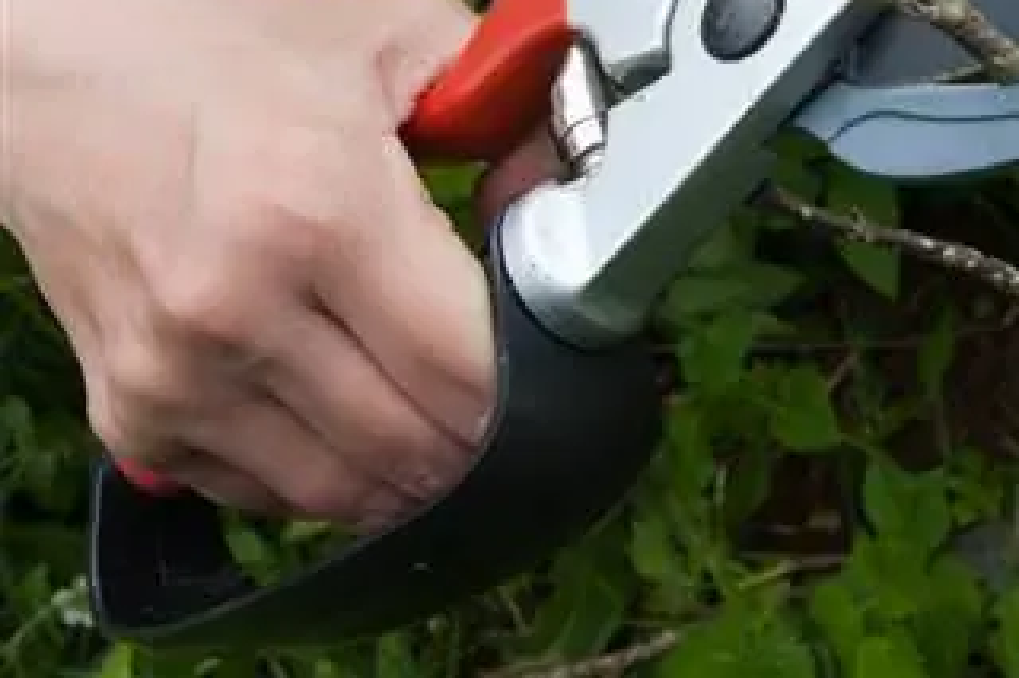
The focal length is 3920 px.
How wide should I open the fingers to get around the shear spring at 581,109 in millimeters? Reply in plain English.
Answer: Roughly 9 millimeters.
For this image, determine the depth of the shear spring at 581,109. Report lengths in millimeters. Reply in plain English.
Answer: 632 millimeters or so.
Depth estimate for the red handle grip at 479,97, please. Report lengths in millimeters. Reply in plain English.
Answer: Somewhere near 651 millimeters.
